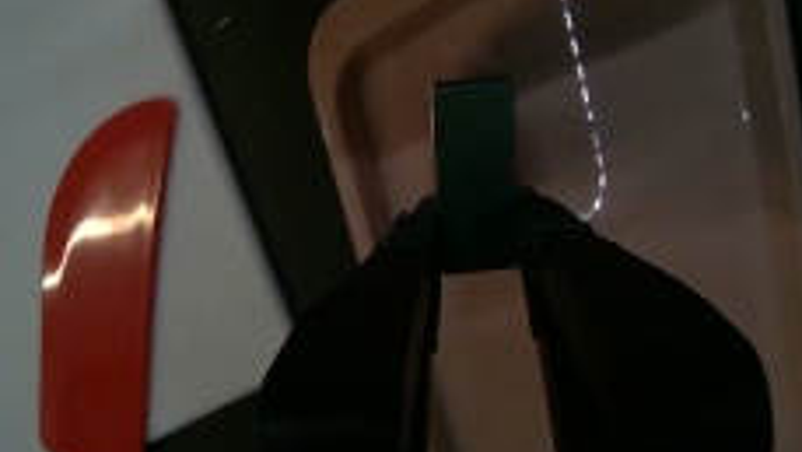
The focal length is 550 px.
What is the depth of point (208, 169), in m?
0.19
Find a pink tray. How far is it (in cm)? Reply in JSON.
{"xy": [698, 26], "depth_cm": 17.9}
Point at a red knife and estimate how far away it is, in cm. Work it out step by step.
Position in the image: (106, 271)
Opposite edges: (42, 345), (147, 353)
Apparent size = √((147 − 42)² + (353 − 345)²) = 105 px
Physical size ≈ 3.9 cm
Depth = focal length × physical size / apparent size = 550 × 3.9 / 105 = 20.4 cm
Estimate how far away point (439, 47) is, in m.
0.18
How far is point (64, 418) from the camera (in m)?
0.20
